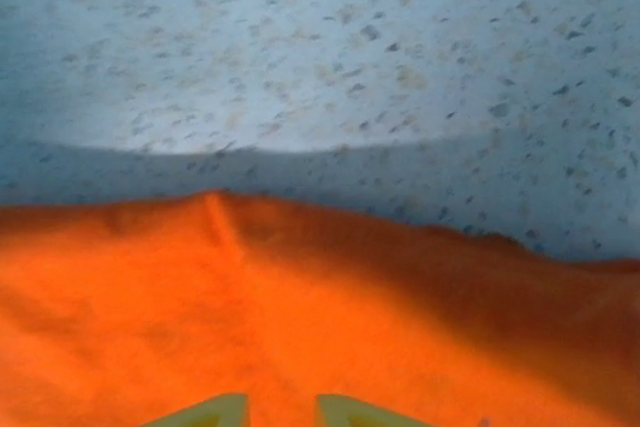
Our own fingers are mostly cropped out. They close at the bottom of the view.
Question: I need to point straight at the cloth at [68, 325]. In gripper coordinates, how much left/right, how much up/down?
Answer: left: 2.8 inches and down: 1.7 inches

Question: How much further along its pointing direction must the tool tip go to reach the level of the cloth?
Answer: approximately 3.1 inches

